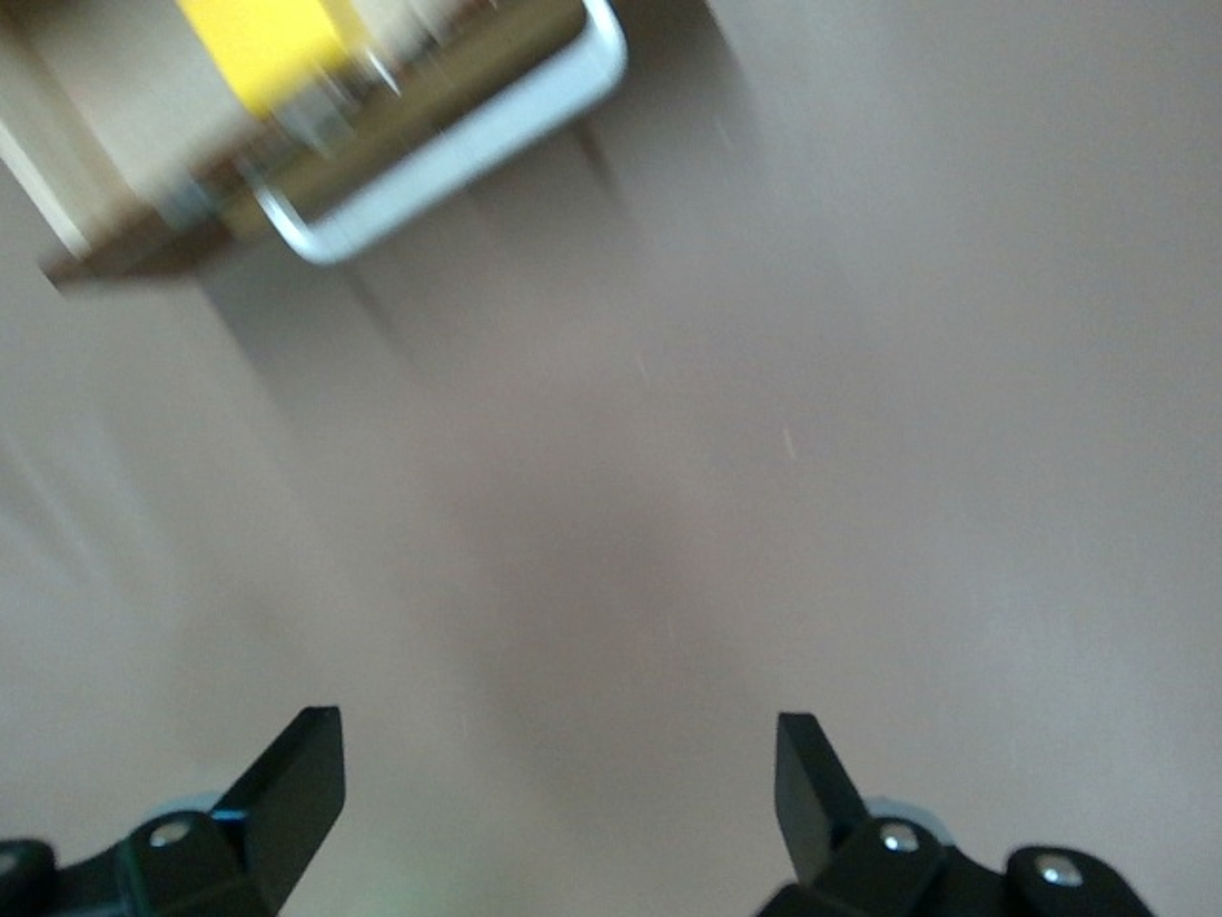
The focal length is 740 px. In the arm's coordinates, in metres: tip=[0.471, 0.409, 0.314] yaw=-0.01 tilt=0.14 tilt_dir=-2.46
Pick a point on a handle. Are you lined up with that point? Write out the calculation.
Handle: at (583, 71)
Spot straight below the gripper: (648, 451)
Gap right in the picture: about -0.019 m
Gap up in the picture: about 0.186 m
Picture right, in the arm's axes = (cos(yaw), sin(yaw)) = (cos(-0.01), sin(-0.01)) = (1.000, -0.010)
Picture up, in the arm's axes = (-sin(yaw), cos(yaw)) = (0.010, 1.000)
Move = gap right * picture right + gap up * picture up = -0.019 * (1.000, -0.010) + 0.186 * (0.010, 1.000) = (-0.017, 0.186) m
Goal = tip + move = (0.471, 0.409) + (-0.017, 0.186) = (0.454, 0.595) m
Length of the move = sqrt((-0.017)^2 + 0.186^2) = 0.187 m
Lined up (within 0.02 m)? 0.187 >= 0.02, so no
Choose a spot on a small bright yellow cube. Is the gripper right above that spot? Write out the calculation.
Small bright yellow cube: at (270, 46)
Spot straight below the gripper: (648, 451)
Gap right in the picture: about -0.139 m
Gap up in the picture: about 0.193 m
Picture right, in the arm's axes = (cos(yaw), sin(yaw)) = (cos(-0.01), sin(-0.01)) = (1.000, -0.010)
Picture up, in the arm's axes = (-sin(yaw), cos(yaw)) = (0.010, 1.000)
Move = gap right * picture right + gap up * picture up = -0.139 * (1.000, -0.010) + 0.193 * (0.010, 1.000) = (-0.137, 0.194) m
Goal = tip + move = (0.471, 0.409) + (-0.137, 0.194) = (0.334, 0.603) m
Length of the move = sqrt((-0.137)^2 + 0.194^2) = 0.237 m
Lined up (within 0.02 m)? 0.237 >= 0.02, so no
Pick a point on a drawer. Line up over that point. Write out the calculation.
Drawer: at (128, 142)
Spot straight below the gripper: (648, 451)
Gap right in the picture: about -0.238 m
Gap up in the picture: about 0.170 m
Picture right, in the arm's axes = (cos(yaw), sin(yaw)) = (cos(-0.01), sin(-0.01)) = (1.000, -0.010)
Picture up, in the arm's axes = (-sin(yaw), cos(yaw)) = (0.010, 1.000)
Move = gap right * picture right + gap up * picture up = -0.238 * (1.000, -0.010) + 0.170 * (0.010, 1.000) = (-0.236, 0.172) m
Goal = tip + move = (0.471, 0.409) + (-0.236, 0.172) = (0.235, 0.581) m
Length of the move = sqrt((-0.236)^2 + 0.172^2) = 0.292 m
Lined up to begin with (within 0.02 m)? 0.292 >= 0.02, so no
